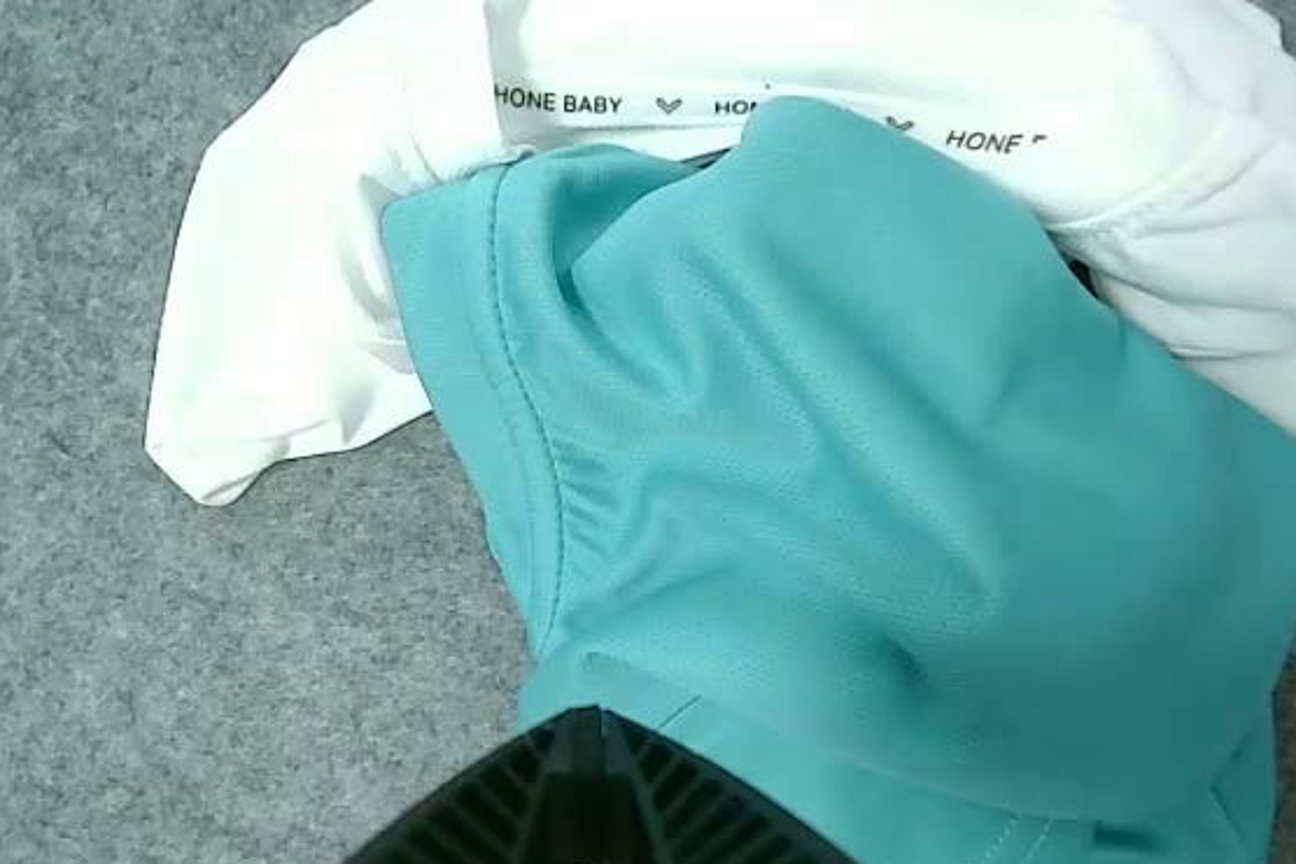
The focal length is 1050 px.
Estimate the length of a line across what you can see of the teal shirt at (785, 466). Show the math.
True size ≈ 20.5 cm
Edges: (387, 249), (1272, 733)
Size in the image = √((1272 − 387)² + (733 − 249)²) = 1009 px
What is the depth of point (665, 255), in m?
0.181
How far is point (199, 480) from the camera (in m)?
0.258
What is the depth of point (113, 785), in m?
0.259
